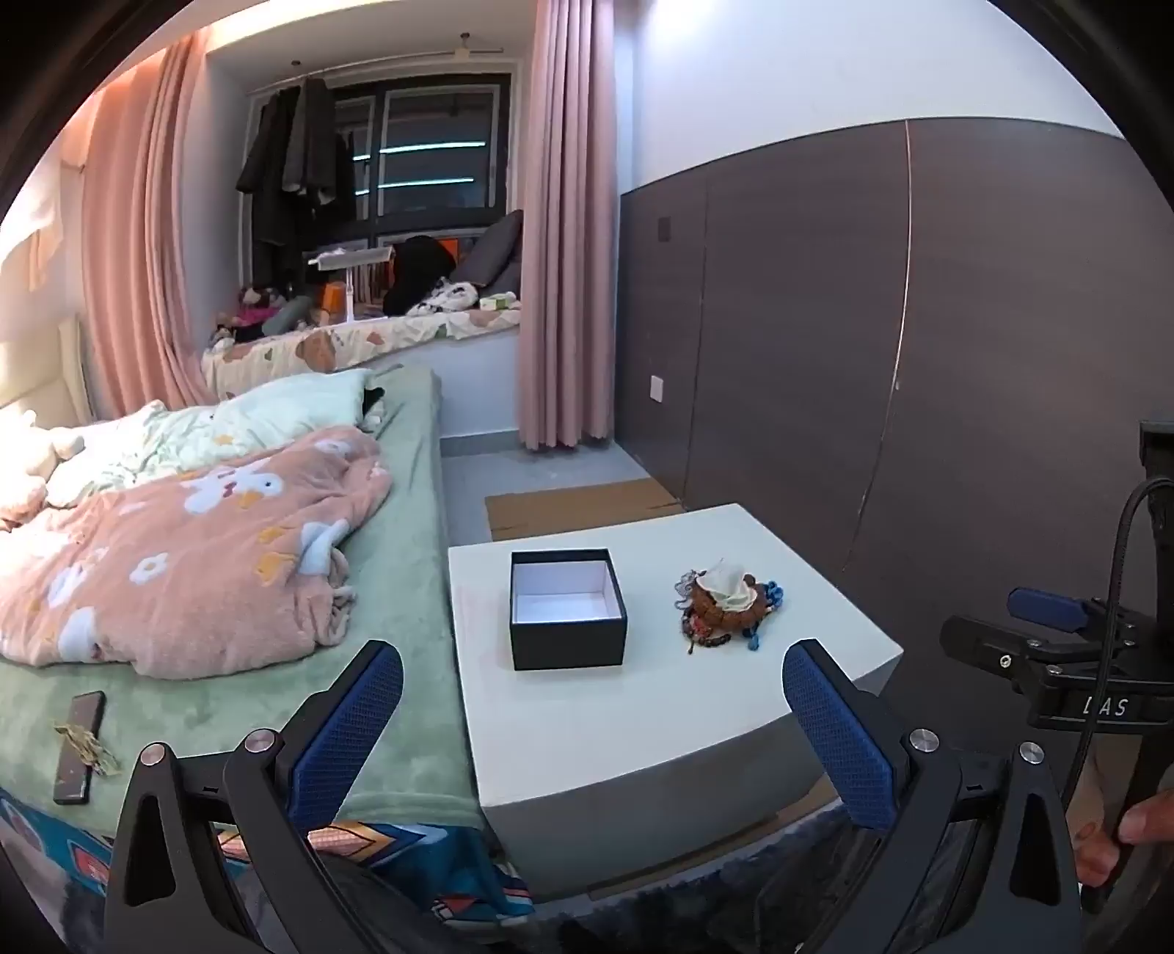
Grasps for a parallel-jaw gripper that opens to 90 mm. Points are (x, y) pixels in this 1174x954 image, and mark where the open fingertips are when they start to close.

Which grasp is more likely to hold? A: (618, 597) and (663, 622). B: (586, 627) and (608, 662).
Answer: B

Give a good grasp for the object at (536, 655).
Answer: [[595, 614], [633, 605]]

